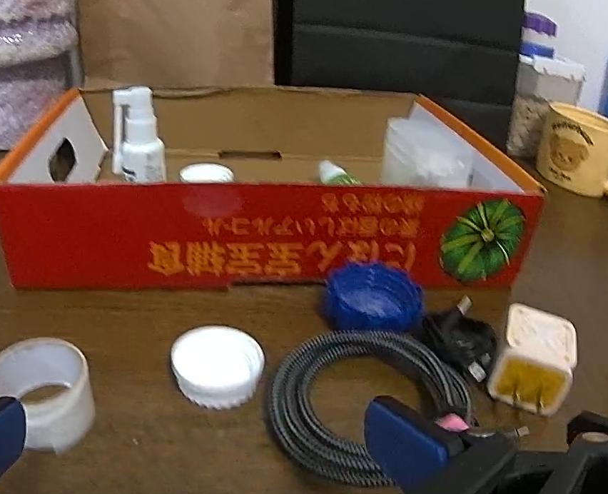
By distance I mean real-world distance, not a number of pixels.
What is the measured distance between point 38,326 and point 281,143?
309 mm

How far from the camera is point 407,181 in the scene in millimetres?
335

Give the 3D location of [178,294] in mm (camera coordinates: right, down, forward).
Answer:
(-73, 28, 302)

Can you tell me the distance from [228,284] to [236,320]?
0.092ft

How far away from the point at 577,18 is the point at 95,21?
64.1 centimetres

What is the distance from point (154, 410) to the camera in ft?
0.734

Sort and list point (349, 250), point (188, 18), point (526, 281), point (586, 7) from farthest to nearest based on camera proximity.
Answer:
1. point (586, 7)
2. point (188, 18)
3. point (526, 281)
4. point (349, 250)

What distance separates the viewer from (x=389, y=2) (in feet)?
1.612

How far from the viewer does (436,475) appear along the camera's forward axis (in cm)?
8.4

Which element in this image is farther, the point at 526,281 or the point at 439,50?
the point at 439,50

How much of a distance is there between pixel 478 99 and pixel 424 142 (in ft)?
0.870

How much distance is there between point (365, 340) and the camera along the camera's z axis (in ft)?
0.866

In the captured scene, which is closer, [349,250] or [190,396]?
[190,396]

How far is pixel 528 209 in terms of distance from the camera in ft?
1.033

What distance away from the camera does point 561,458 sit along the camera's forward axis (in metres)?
0.090

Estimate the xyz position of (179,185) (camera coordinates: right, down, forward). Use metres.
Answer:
(-0.063, -0.032, 0.268)

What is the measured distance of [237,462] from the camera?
0.675 feet
